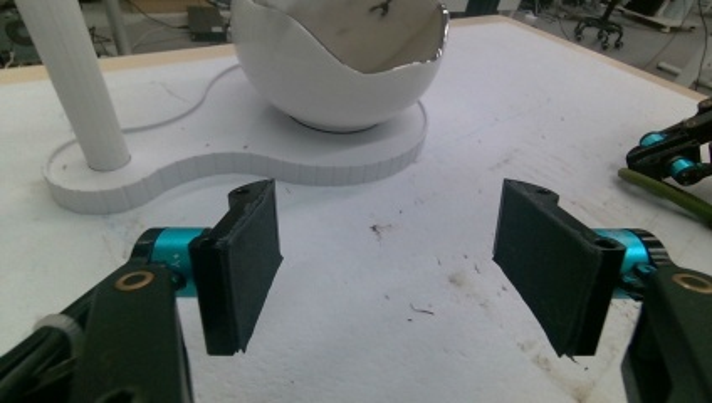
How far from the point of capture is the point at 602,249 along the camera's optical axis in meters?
0.068

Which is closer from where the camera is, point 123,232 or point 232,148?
point 123,232

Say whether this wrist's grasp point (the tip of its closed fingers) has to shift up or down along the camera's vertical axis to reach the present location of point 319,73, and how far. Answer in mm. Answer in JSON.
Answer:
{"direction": "up", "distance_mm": 76}

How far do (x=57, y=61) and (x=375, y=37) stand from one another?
179 mm

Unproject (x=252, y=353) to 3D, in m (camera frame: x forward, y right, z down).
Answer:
(0.147, -0.042, 0.062)

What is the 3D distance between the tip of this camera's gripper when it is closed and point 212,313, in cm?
5.7

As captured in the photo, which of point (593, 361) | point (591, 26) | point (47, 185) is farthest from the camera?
point (591, 26)

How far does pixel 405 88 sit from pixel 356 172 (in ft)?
0.190

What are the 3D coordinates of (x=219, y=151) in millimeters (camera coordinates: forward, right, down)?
(217, -82, -30)

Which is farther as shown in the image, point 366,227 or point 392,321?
point 366,227

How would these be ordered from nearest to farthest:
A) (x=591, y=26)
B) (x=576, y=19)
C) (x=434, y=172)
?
(x=434, y=172) → (x=591, y=26) → (x=576, y=19)

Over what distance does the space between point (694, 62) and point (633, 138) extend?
2417mm

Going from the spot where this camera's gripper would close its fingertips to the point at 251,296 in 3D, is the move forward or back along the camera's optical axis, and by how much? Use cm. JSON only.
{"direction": "back", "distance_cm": 3.1}

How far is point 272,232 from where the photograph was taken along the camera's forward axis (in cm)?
9.7

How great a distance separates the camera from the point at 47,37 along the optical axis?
148 millimetres

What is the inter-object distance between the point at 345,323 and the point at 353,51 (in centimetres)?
18.4

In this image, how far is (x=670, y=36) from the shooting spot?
11.013 ft

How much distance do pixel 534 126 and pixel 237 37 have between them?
26.0cm

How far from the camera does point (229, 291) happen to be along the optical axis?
2.91 inches

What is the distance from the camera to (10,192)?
19.0 centimetres

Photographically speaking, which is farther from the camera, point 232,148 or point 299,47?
point 232,148

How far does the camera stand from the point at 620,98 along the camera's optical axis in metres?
0.411

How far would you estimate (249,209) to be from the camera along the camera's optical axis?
8.7cm

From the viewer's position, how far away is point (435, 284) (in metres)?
0.186

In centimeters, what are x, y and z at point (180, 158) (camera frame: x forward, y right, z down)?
(20.7, -10.0, -2.5)

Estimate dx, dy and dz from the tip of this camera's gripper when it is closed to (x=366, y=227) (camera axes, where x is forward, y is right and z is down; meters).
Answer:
(0.094, -0.004, 0.007)
